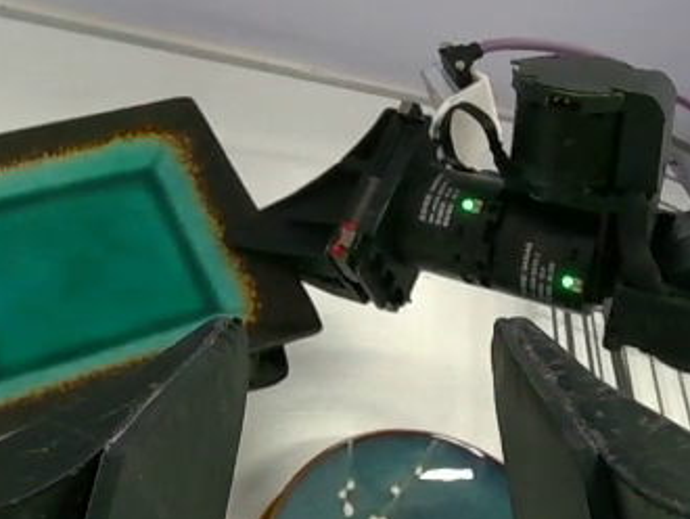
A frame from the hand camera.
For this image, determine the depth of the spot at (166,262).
Approximately 44.4 cm.
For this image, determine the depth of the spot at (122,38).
I'd say 74.8 cm.
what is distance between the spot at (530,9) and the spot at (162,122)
Just about 49.3 cm.
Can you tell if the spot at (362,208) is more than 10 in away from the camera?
Yes.
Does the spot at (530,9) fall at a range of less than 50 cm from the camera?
No.
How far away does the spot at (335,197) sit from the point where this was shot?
Its depth is about 43.5 cm.
